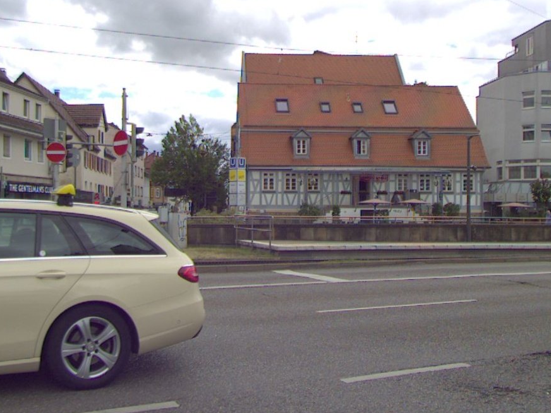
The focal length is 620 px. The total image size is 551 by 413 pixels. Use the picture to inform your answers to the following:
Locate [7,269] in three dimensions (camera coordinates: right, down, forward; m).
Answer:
(-2.02, 0.46, 4.60)

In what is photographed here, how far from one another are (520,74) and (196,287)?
57320 millimetres

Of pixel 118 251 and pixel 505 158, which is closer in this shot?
pixel 118 251

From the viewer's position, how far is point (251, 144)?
4616cm

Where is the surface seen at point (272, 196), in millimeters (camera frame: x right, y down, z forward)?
(-293, -705, 45751)

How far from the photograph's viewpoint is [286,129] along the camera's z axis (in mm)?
47113

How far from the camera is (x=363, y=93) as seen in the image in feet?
167

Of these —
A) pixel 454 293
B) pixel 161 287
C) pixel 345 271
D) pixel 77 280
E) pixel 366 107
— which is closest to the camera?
pixel 77 280

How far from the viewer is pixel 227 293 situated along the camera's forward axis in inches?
219

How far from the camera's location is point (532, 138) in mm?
56139

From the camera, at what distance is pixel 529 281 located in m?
12.1

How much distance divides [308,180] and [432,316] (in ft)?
124

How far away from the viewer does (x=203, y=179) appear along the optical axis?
2229 inches

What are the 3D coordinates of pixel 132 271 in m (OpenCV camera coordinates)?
(-1.18, 0.52, 5.08)

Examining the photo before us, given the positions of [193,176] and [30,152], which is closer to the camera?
[30,152]

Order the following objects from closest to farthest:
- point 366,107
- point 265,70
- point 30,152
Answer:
1. point 30,152
2. point 366,107
3. point 265,70

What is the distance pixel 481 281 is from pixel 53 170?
50313mm

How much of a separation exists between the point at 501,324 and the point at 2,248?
5800mm

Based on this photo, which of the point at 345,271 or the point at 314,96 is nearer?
the point at 345,271

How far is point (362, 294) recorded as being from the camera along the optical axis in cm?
1015

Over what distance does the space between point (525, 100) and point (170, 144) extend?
113ft

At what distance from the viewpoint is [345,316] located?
817 cm

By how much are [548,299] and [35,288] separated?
7989mm
